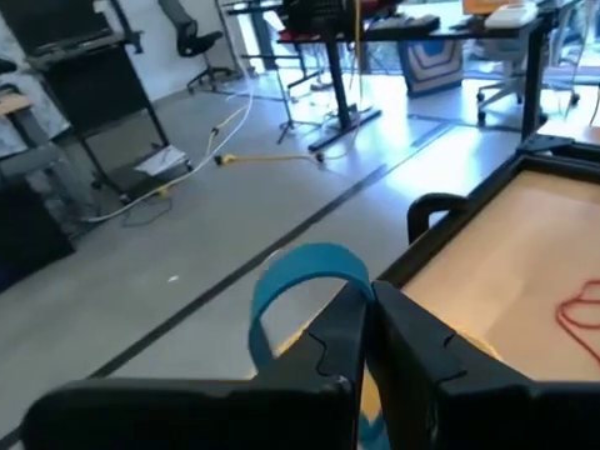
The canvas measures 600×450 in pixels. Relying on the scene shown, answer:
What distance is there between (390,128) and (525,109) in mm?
1090

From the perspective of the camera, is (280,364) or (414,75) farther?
(414,75)

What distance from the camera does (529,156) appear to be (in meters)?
0.55

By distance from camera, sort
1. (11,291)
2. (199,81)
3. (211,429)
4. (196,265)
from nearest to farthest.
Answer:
(211,429), (196,265), (11,291), (199,81)

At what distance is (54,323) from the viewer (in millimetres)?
1947

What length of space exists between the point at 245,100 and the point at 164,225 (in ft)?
7.31

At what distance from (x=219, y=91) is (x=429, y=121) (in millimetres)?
2776

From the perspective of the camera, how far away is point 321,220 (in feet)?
7.08

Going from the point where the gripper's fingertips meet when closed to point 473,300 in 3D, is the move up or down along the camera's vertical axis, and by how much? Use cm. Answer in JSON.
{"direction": "down", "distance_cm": 5.6}

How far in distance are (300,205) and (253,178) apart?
1.892 ft

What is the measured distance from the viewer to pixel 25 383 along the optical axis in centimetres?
166.7

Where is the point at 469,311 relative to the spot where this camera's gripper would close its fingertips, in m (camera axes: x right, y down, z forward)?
(0.146, 0.064, 0.272)

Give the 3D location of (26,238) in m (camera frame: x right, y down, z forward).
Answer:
(-1.474, 0.072, 2.303)

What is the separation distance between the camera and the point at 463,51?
10.096 feet

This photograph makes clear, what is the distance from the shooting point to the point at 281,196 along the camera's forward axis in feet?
8.14

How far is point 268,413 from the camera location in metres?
0.04

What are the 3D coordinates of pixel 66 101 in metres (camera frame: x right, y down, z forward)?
(-1.434, -0.761, 2.616)

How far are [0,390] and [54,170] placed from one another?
1.41 metres

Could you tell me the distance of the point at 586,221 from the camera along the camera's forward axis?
1.445 feet

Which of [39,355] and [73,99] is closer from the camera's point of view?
[39,355]

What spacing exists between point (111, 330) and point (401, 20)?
6.559 feet

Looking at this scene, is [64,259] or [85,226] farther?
[85,226]

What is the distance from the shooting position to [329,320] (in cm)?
8.0

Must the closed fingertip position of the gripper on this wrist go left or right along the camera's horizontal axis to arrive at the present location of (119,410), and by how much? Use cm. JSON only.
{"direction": "left", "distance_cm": 3.5}

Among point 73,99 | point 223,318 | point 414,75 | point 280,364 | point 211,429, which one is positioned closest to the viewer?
point 211,429

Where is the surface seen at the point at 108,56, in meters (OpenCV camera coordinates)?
(-1.229, -1.084, 2.710)

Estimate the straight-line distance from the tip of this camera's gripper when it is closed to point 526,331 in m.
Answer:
0.31
